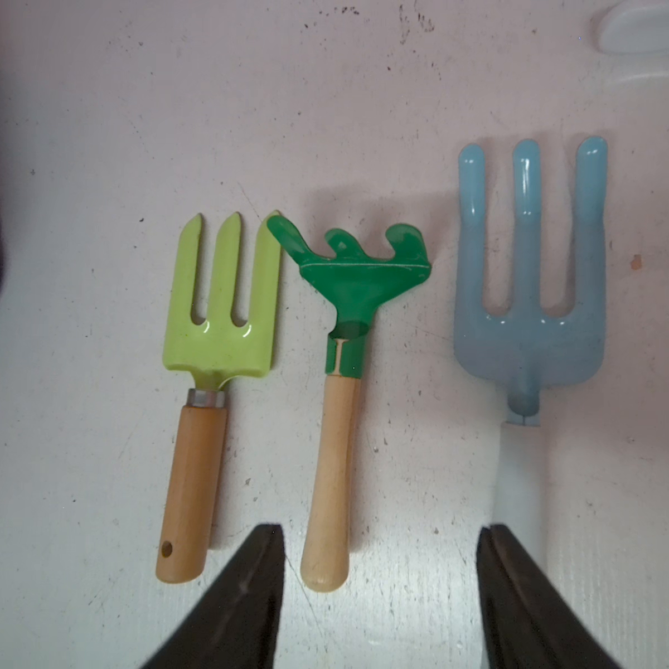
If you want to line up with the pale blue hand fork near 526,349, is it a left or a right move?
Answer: Hmm, right.
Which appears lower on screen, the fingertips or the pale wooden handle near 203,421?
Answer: The fingertips are lower in the picture.
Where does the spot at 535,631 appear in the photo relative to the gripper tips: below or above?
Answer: The spot at 535,631 appears below the gripper tips in the photo.
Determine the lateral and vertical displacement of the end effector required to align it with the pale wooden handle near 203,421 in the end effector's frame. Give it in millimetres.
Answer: The gripper should go 99 mm left and 37 mm down.
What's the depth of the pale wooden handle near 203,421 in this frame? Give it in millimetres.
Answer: 195 mm.
